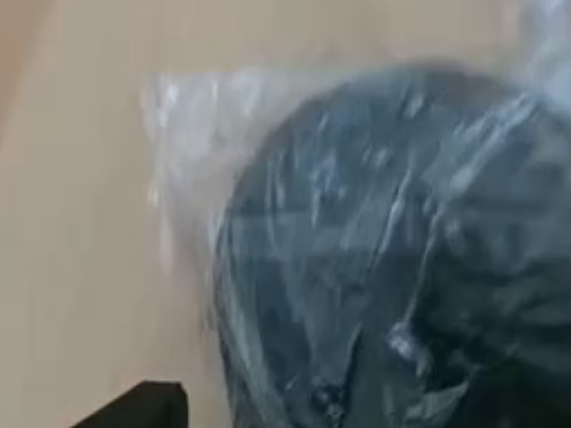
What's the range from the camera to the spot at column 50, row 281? about 15.1 centimetres
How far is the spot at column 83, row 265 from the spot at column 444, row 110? about 7.9 centimetres
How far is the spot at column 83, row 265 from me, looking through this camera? about 15.1 centimetres
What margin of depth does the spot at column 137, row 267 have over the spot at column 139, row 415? about 6.3 centimetres
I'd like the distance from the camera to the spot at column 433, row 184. about 13.6 centimetres
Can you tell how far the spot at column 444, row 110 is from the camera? about 13.7 centimetres
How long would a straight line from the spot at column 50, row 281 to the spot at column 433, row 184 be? about 8.1 centimetres
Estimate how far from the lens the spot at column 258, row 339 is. about 14.0 centimetres
